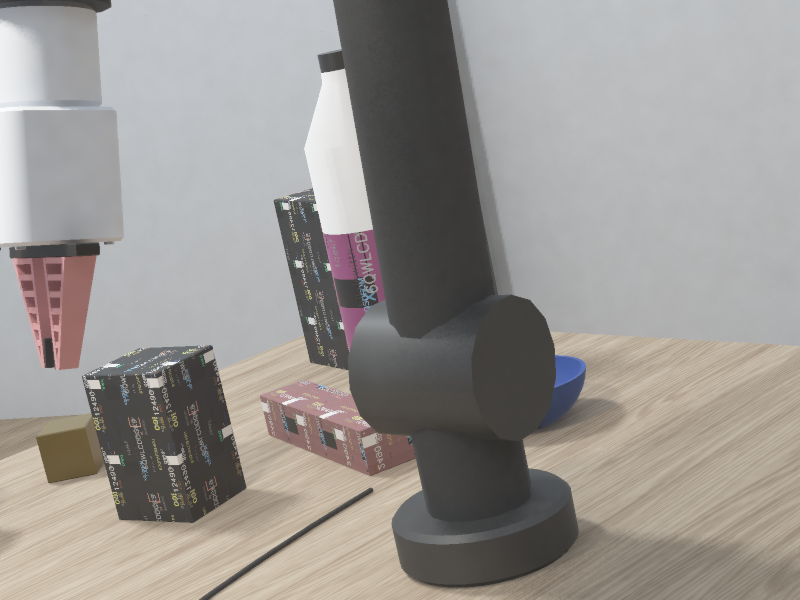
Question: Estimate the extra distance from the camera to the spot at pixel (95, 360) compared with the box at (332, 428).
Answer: 3.87 m.

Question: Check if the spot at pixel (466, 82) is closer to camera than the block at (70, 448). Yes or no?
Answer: No.

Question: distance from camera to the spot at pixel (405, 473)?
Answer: 1.18 m.

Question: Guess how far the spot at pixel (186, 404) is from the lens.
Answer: 1.17 m.

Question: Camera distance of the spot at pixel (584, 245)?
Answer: 4.24 m.

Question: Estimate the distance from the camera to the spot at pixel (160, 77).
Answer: 4.67 m.

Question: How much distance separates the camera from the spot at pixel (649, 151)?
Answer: 4.08 m.

